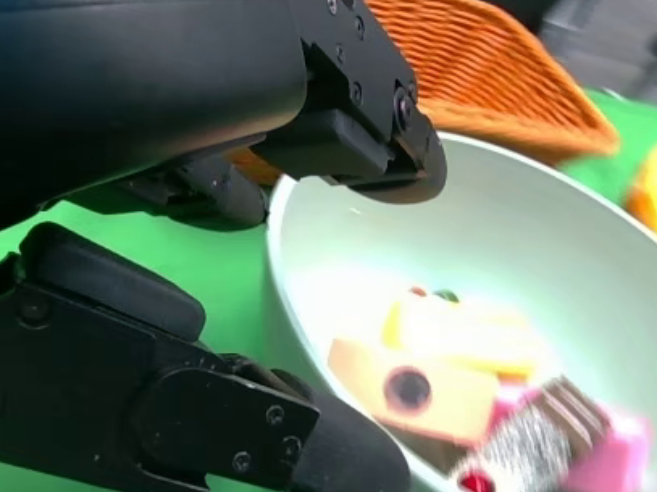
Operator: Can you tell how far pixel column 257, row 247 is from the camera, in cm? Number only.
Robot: 34.7
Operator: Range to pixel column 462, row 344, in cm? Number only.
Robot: 28.6
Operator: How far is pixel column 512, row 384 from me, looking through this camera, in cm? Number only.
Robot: 28.4
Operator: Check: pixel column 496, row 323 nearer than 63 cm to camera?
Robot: yes
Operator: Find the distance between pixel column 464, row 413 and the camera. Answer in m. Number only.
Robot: 0.240
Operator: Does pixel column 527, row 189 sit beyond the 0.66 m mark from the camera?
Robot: no
